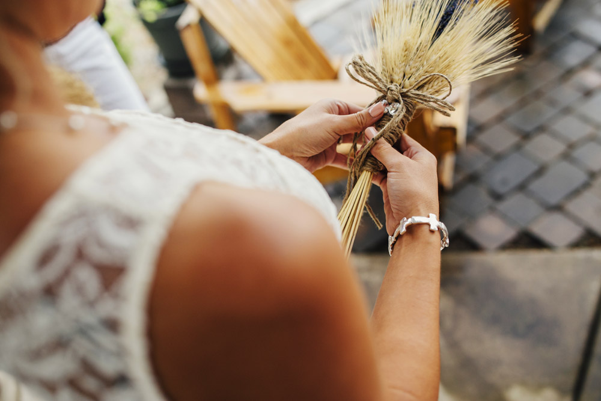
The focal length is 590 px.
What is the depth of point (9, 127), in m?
0.39
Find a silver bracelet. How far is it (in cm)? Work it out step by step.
Pixel: (419, 221)
Edges: (388, 236), (446, 226)
Size in pixels = √((446 − 388)² + (236 − 226)²) = 59 px
Actual size ≈ 6.4 cm
Depth = focal length × actual size ÷ size in pixels = 590 × 6.4 ÷ 59 = 64.0 cm
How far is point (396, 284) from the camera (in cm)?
60.5
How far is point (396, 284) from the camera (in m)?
0.60
